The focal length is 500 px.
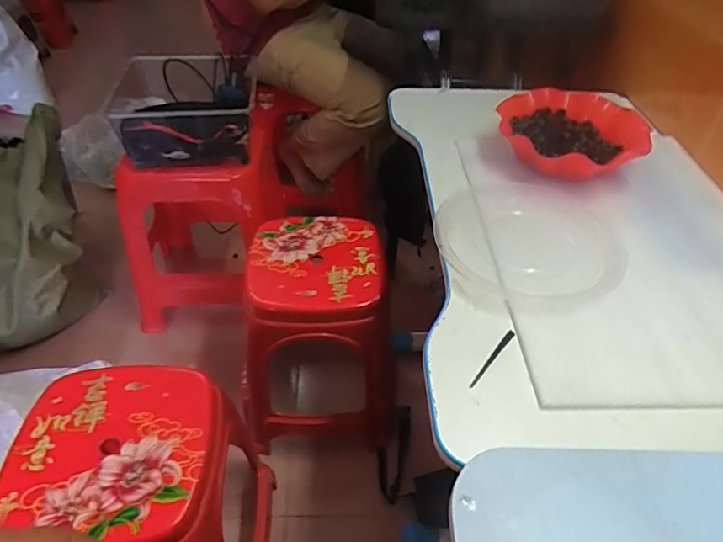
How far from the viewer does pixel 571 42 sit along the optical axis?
112.1cm

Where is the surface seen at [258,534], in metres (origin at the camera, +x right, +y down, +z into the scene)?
(-0.186, 0.476, 0.913)

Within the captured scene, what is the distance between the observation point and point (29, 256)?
1.33 metres

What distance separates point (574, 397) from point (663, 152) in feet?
1.62

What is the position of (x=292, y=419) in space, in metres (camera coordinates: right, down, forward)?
(-0.145, 0.313, 1.062)

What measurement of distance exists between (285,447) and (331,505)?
0.515 feet

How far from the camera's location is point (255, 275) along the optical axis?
926 millimetres

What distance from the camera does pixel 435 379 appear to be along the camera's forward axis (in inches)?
20.32

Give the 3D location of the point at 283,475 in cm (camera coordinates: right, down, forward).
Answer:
(-17.2, 45.1, 110.9)

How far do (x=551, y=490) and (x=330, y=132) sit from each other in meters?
1.11

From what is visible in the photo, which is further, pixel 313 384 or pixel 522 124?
pixel 313 384

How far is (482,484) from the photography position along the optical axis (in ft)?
1.21

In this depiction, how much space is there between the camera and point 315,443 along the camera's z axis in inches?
44.40

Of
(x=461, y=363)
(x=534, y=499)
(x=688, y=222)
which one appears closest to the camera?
(x=534, y=499)

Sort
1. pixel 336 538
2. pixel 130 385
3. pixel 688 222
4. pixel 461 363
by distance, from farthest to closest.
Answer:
pixel 336 538 > pixel 130 385 > pixel 688 222 > pixel 461 363

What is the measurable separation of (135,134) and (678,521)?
3.818 feet

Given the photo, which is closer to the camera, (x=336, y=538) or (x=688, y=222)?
(x=688, y=222)

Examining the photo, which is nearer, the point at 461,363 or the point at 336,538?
the point at 461,363

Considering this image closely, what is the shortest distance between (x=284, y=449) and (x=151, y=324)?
1.773ft

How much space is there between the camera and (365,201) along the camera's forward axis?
1.56 m

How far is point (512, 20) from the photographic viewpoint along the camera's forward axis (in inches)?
41.26

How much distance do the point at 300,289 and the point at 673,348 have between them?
585 millimetres

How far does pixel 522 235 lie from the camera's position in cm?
65.7
